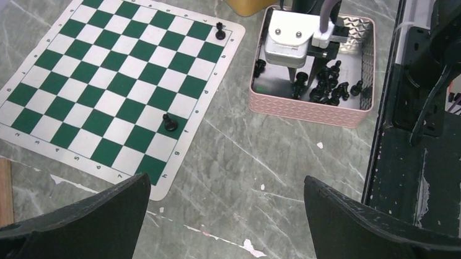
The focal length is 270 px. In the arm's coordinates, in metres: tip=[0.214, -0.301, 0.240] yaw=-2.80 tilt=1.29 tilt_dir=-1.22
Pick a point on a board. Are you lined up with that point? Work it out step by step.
Board: pixel (126, 63)
Where the gripper would land if lowered straight down: (238, 230)
Offset right in the image ≈ -0.190 m
Offset up in the image ≈ 0.270 m
Image right, in the arm's axes = (cos(yaw), sin(yaw)) = (cos(-2.80), sin(-2.80)) = (-0.942, -0.335)
Image up, in the arm's axes = (-sin(yaw), cos(yaw)) = (0.335, -0.942)
Move = offset right · image right + offset up · image up = -0.190 · (-0.942, -0.335) + 0.270 · (0.335, -0.942) = (0.269, -0.191) m
Goal = tip + move = (0.214, -0.301) + (0.269, -0.191) = (0.483, -0.492) m
Distance to move = √(0.269² + (-0.191)²) = 0.330 m
Lined up (within 0.02 m)? 0.330 ≥ 0.02, so no
